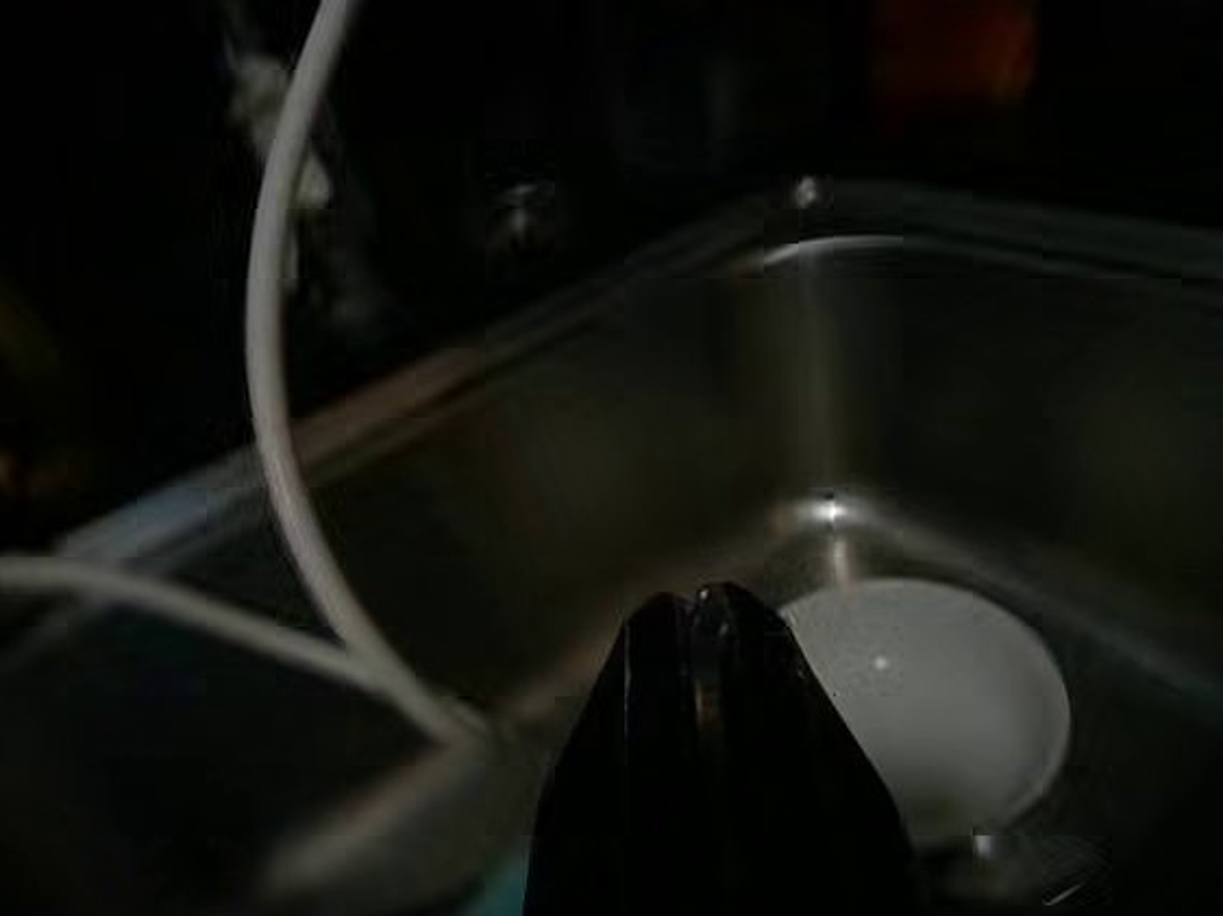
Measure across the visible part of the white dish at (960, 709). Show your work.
Physical size ≈ 12.9 cm
Opposite edges: (884, 579), (1020, 812)
Size in the image = √((1020 − 884)² + (812 − 579)²) = 270 px
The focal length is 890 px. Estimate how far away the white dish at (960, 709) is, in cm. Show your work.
Distance = focal length × physical size ÷ size in the image = 890 × 12.9 ÷ 270 = 42.5 cm
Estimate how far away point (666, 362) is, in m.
0.474
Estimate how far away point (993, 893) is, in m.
0.368
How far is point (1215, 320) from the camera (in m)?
0.357
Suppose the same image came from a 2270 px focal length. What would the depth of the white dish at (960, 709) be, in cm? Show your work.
Distance = focal length × physical size ÷ size in the image = 2270 × 12.9 ÷ 270 = 108.5 cm
